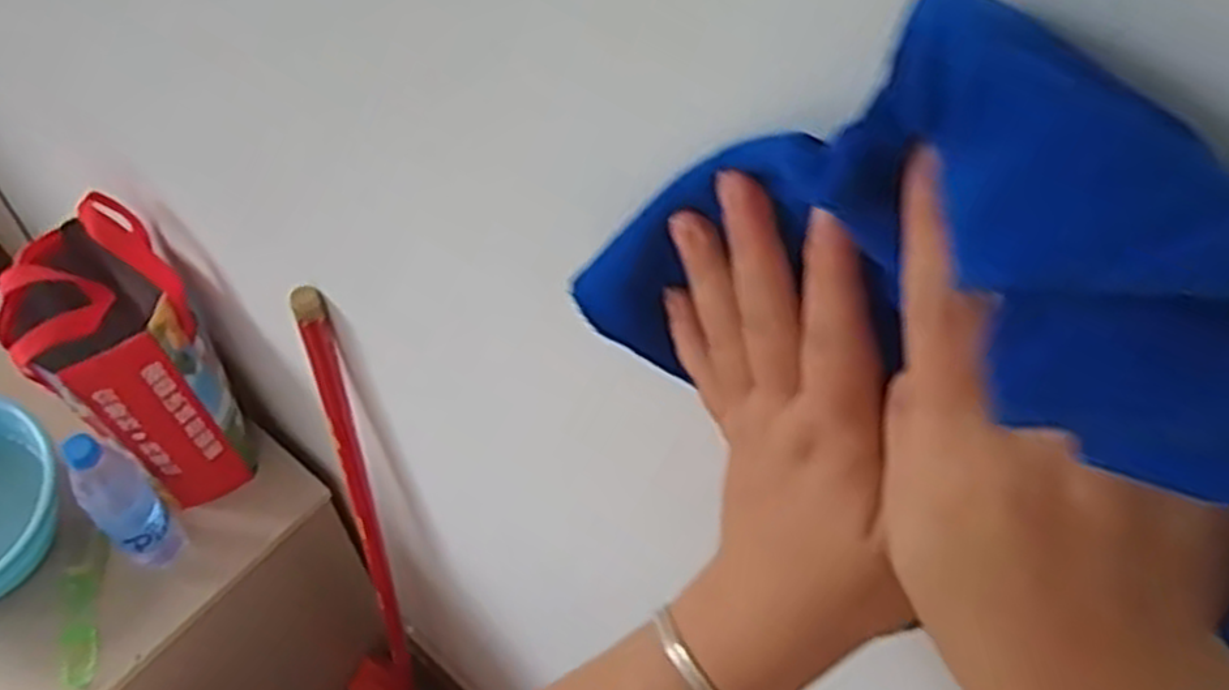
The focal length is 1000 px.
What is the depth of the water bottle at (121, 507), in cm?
98.0
